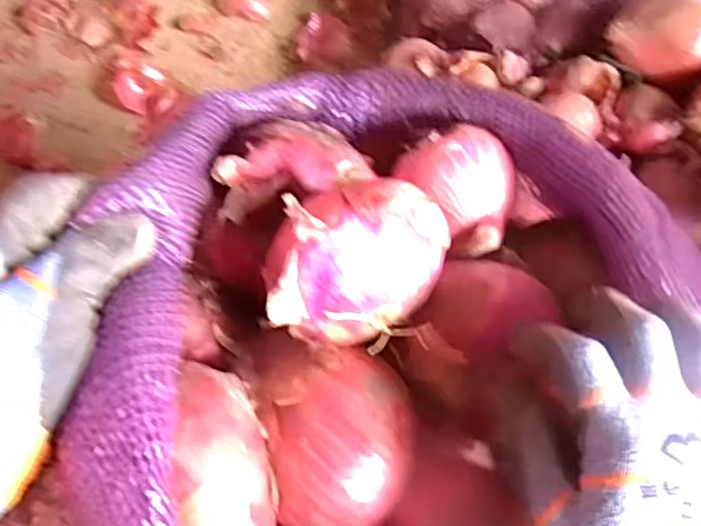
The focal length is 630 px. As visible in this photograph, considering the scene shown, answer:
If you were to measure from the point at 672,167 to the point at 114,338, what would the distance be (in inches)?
22.16

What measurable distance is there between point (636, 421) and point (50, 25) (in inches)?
33.50

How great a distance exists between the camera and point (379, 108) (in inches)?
15.07

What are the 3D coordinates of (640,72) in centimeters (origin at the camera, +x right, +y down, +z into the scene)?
(29.1, -19.1, 63.3)

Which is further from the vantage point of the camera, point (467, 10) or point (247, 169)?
point (467, 10)

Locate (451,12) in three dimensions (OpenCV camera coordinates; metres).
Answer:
(0.114, -0.284, 0.716)

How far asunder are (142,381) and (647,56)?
591 millimetres

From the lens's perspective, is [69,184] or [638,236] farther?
[638,236]

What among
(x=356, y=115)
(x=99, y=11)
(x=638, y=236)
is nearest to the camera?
(x=638, y=236)

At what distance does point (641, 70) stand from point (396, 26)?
35.0 centimetres

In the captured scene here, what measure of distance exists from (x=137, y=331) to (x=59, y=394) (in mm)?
35

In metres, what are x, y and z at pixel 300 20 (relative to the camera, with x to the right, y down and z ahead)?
(-0.068, -0.331, 0.864)

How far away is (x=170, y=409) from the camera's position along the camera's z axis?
0.24 m

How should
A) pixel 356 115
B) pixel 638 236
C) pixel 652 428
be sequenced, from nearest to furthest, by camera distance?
1. pixel 652 428
2. pixel 638 236
3. pixel 356 115

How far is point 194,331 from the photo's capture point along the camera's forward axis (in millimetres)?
325

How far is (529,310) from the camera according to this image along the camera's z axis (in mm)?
306

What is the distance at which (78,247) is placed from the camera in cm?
24.7

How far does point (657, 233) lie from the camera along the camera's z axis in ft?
1.01

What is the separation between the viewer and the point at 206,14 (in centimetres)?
85.3

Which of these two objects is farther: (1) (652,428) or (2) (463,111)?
(2) (463,111)

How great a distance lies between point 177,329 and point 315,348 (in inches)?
2.71

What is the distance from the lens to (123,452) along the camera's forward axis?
0.22 m

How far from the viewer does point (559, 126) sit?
33.6cm
